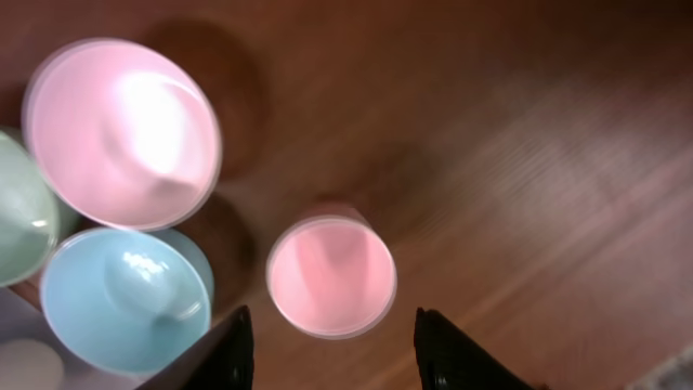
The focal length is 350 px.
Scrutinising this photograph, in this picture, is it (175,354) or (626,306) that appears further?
(626,306)

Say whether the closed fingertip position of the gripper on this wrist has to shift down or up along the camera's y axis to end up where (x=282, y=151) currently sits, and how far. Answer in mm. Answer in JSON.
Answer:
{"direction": "up", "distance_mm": 68}

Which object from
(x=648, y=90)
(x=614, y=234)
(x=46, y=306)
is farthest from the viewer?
(x=614, y=234)

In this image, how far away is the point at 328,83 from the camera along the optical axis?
0.26m

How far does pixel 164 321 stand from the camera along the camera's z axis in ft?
0.99

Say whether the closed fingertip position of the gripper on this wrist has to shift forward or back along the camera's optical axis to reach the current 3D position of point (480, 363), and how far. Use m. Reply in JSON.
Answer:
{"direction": "back", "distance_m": 0.032}

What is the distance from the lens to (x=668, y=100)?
27.4 cm

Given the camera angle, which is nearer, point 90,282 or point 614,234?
point 90,282

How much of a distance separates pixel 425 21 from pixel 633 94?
175mm

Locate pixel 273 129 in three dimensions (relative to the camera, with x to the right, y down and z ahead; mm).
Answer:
(-53, -49, 269)

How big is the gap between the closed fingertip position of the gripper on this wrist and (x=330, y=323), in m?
0.13

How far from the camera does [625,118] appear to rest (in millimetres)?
276

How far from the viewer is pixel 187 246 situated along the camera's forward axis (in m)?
0.27

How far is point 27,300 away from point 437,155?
14.37 inches

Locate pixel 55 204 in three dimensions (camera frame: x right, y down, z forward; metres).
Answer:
(-0.218, 0.008, 0.263)

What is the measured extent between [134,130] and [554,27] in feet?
1.06

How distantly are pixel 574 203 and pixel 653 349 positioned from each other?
6.93 inches

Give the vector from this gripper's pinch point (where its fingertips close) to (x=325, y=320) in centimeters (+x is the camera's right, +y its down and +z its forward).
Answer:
(-1.1, 4.4, 12.5)

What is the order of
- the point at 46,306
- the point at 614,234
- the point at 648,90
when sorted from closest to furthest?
the point at 46,306
the point at 648,90
the point at 614,234

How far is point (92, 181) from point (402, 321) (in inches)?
10.63

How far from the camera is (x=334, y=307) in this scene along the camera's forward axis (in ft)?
0.75

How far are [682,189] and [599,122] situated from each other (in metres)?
0.10

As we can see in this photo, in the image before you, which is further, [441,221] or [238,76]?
[441,221]

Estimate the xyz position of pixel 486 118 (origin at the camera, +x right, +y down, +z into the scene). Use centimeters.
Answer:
(11.2, -5.8, 27.3)

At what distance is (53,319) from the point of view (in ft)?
0.83

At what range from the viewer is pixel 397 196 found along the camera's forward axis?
285 millimetres

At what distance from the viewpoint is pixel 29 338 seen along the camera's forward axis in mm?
303
